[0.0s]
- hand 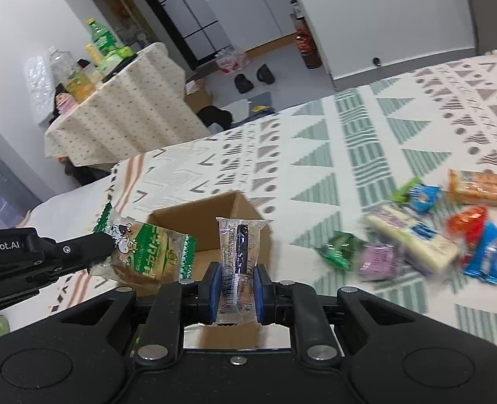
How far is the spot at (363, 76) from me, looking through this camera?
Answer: 1.336 m.
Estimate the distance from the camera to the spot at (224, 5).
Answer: 2.115 m.
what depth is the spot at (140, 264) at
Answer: 0.201 m.
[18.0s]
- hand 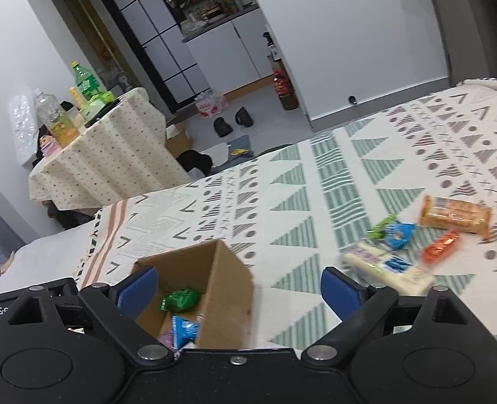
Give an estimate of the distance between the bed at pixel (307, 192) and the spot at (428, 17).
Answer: 1.398 m.
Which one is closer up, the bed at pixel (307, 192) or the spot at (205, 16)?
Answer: The bed at pixel (307, 192).
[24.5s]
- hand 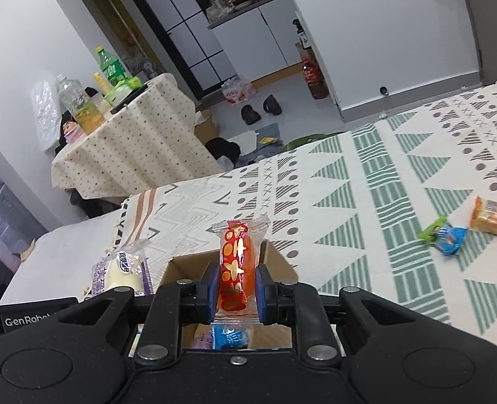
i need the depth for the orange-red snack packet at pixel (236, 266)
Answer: 0.133 m.
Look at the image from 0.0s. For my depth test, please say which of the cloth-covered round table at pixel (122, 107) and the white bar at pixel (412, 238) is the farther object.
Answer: The cloth-covered round table.
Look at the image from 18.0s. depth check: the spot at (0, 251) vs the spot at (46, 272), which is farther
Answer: The spot at (0, 251).
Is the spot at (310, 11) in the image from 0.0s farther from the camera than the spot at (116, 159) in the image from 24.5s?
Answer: Yes.
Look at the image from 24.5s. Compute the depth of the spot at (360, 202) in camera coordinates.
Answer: 0.421 m.
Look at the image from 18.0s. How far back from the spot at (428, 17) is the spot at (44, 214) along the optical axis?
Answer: 0.371 m.
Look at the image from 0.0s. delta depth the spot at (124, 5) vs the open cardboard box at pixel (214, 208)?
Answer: 2.060 m.
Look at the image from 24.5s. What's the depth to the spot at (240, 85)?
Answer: 2.359 m.
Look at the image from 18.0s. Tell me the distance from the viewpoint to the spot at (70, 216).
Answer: 1.332 m.
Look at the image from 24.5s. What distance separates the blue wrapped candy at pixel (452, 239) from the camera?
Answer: 0.269 m.
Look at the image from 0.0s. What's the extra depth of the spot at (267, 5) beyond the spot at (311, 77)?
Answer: 0.405 m.
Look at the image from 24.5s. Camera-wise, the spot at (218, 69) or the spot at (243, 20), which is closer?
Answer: The spot at (243, 20).
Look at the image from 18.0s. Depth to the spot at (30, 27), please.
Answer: 1.115 m.
